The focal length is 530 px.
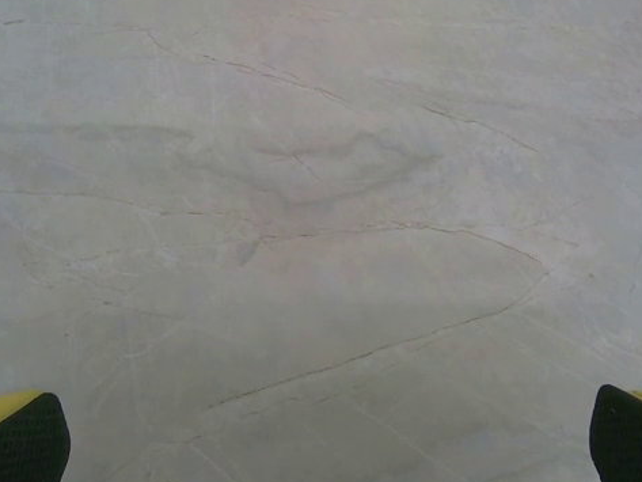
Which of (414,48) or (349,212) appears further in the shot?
(414,48)

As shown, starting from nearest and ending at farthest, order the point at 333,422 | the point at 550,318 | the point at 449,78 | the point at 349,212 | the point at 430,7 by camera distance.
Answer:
1. the point at 333,422
2. the point at 550,318
3. the point at 349,212
4. the point at 449,78
5. the point at 430,7

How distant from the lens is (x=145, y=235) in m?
0.183

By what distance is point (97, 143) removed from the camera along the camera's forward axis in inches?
8.17

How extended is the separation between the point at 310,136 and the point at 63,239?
0.099 meters

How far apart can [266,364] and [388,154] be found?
0.321 ft

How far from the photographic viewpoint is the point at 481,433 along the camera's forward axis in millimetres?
150

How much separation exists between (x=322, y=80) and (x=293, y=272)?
101mm

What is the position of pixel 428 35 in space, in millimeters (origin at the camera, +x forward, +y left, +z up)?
(259, -53, 101)

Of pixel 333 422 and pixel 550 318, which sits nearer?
pixel 333 422

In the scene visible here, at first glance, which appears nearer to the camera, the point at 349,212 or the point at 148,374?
the point at 148,374

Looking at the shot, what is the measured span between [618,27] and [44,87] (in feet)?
0.924

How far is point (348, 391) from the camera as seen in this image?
0.509 ft

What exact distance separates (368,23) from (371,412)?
19.3 centimetres

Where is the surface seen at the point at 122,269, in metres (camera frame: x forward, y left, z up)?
(0.175, 0.065, -0.009)

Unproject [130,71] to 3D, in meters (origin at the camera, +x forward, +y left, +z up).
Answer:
(0.234, 0.084, 0.075)

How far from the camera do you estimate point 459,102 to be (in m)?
0.230

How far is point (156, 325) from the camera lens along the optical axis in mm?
165

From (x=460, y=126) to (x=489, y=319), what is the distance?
8.9 cm

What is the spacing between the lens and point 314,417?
5.93 inches

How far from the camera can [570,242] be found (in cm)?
18.9

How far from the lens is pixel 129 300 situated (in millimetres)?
169

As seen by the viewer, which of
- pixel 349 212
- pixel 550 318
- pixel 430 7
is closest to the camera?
pixel 550 318
